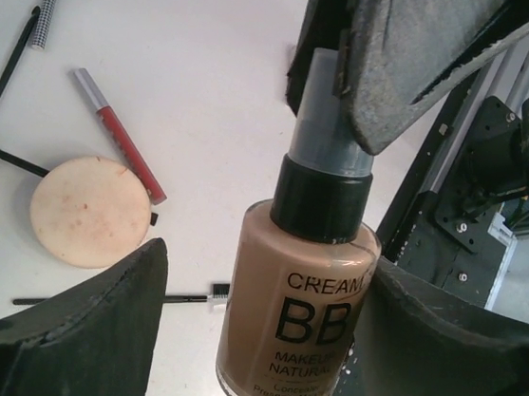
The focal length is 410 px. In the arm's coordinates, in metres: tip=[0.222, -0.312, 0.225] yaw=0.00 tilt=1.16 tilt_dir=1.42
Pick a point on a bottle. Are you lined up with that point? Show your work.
Bottle: at (308, 253)
Where the gripper would land, going straight down: (254, 246)
Error right in the picture ≈ -0.005 m (measured in the arm's xy plane; from this camera angle, the point appears right of the landing spot)
Error up in the picture ≈ -0.009 m
Picture right, in the arm's axes = (cos(yaw), sin(yaw)) = (cos(0.00), sin(0.00)) = (1.000, 0.000)
Picture up, in the arm's axes = (-sin(yaw), cos(yaw)) = (0.000, 1.000)
Move = error right × picture right + error up × picture up = -0.005 × (1.000, 0.000) + (-0.009) × (0.000, 1.000) = (-0.005, -0.009) m
Goal = tip + move = (0.222, -0.312) + (-0.005, -0.009) = (0.217, -0.321) m
Length of the move = √((-0.005)² + (-0.009)²) = 0.010 m
Lined up (within 0.02 m)? 0.010 < 0.02, so yes
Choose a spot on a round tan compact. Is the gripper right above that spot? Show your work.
Round tan compact: at (89, 205)
Where the gripper would land, going straight down: (254, 246)
Error right in the picture ≈ -0.072 m
Error up in the picture ≈ 0.053 m
Picture right, in the arm's axes = (cos(yaw), sin(yaw)) = (cos(0.00), sin(0.00)) = (1.000, 0.000)
Picture up, in the arm's axes = (-sin(yaw), cos(yaw)) = (0.000, 1.000)
Move = error right × picture right + error up × picture up = -0.072 × (1.000, 0.000) + 0.053 × (0.000, 1.000) = (-0.072, 0.053) m
Goal = tip + move = (0.222, -0.312) + (-0.072, 0.053) = (0.150, -0.259) m
Length of the move = √((-0.072)² + 0.053²) = 0.089 m
Lined up (within 0.02 m)? 0.089 ≥ 0.02, so no
